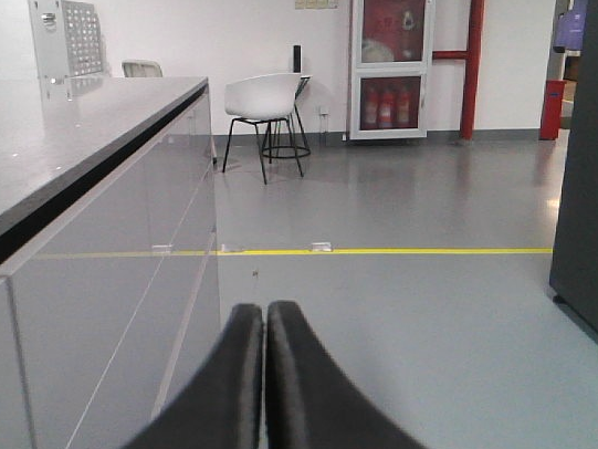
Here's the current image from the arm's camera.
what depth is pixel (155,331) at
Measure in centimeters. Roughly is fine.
Approximately 83 cm
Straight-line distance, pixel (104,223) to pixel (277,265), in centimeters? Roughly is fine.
Approximately 193 cm
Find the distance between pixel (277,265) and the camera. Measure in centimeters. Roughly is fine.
Approximately 253 cm
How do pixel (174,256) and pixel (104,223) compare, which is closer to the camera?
Pixel (104,223)
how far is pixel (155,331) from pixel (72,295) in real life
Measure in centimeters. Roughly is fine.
Approximately 33 cm
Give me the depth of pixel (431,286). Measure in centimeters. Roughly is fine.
Approximately 234 cm
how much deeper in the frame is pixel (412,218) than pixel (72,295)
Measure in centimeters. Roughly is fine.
Approximately 265 cm
